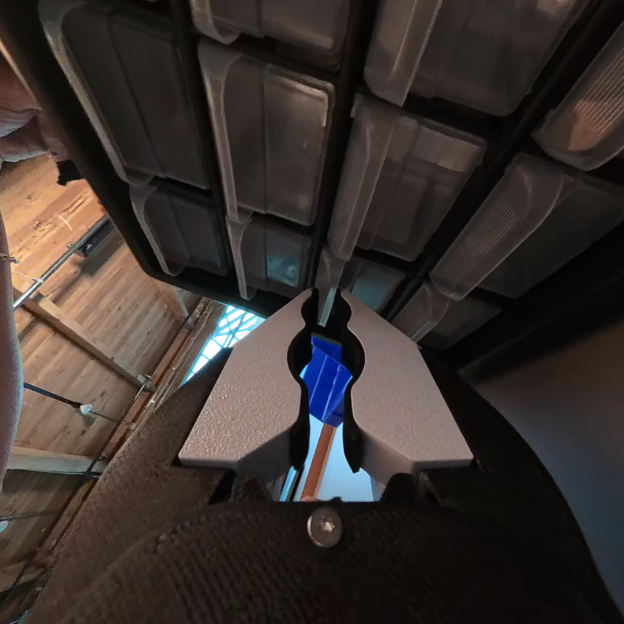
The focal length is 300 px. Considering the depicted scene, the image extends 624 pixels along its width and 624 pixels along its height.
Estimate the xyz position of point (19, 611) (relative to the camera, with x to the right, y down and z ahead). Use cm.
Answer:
(-352.3, 363.3, 375.3)

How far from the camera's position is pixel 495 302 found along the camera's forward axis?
0.416 feet

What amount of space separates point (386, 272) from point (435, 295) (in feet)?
0.076

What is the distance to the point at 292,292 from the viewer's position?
17.1cm

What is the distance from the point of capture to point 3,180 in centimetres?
238.7

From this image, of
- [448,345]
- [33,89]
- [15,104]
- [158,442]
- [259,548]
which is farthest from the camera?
[15,104]

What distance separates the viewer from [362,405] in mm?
75

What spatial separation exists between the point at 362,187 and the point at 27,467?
4.619 meters

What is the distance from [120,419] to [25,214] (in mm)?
3373

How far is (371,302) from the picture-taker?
0.156 meters

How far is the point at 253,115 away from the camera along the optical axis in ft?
0.306

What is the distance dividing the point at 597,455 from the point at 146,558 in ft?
0.398

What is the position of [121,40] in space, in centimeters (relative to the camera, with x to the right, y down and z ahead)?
(-5.3, -7.6, 8.8)

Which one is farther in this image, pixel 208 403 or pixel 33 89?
pixel 33 89

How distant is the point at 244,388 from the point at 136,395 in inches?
211.51

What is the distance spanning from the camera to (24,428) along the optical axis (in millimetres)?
3239

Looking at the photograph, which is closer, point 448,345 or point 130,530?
point 130,530

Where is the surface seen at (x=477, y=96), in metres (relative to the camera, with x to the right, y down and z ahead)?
(0.040, -0.052, 0.072)

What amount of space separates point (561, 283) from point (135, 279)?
4803mm

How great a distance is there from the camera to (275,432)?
69mm

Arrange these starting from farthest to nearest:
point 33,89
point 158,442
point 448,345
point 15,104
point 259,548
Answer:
point 15,104, point 448,345, point 33,89, point 158,442, point 259,548

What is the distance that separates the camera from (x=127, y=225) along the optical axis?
152 mm
